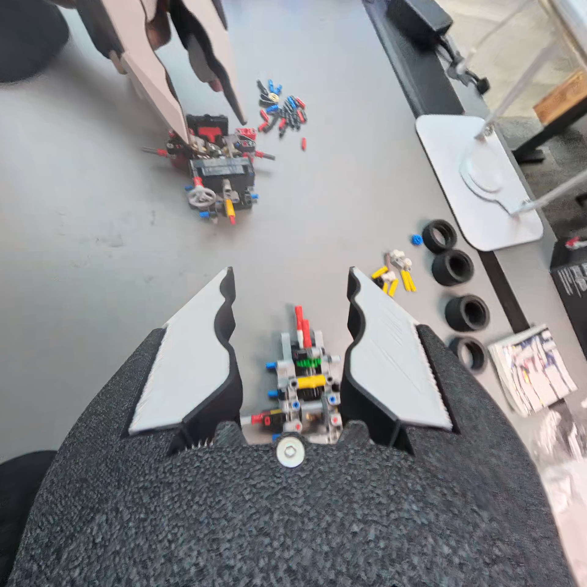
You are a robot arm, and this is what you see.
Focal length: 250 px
Along the viewing axis, the spot at column 541, row 114 lies beyond the spot at column 123, row 36 by 162.0 centimeters.
The real-world distance between the spot at column 541, row 114 and the spot at column 540, row 177 is approximately 55.0 centimeters.
The distance between the lens and the spot at column 458, row 322 is 28.1 centimeters.
Looking through the camera, the spot at column 564, row 209 is about 163.3 centimeters away.
The spot at column 458, row 322 lies at a distance from the spot at column 123, row 36 of about 38.8 centimeters.
Of the spot at column 540, row 177 and the spot at column 546, row 479, the lower depth value goes to the spot at column 546, row 479.
